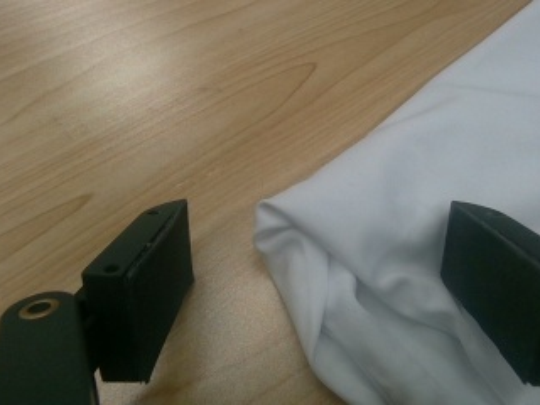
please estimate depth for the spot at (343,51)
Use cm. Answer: Roughly 15.5cm.
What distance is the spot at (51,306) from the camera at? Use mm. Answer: Approximately 64mm.
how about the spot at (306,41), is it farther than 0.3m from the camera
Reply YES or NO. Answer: NO
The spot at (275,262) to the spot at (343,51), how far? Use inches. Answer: Estimated: 4.1in.
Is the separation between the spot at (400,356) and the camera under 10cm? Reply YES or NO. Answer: YES
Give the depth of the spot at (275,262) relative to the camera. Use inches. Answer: Looks like 3.8in.
